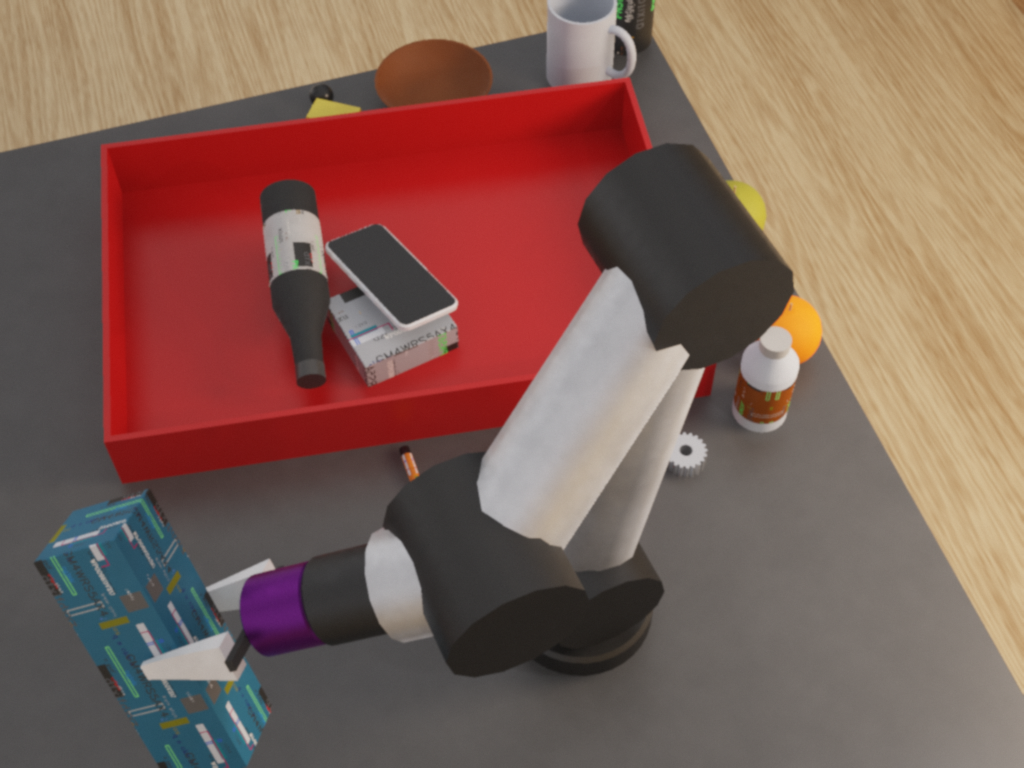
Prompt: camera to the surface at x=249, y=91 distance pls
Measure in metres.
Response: 2.75 metres

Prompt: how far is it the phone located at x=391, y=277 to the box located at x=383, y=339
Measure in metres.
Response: 0.07 metres

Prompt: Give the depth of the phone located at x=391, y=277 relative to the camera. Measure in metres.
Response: 1.48 metres

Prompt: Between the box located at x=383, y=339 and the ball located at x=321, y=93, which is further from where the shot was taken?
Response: the ball

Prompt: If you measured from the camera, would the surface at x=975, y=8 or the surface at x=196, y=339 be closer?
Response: the surface at x=196, y=339

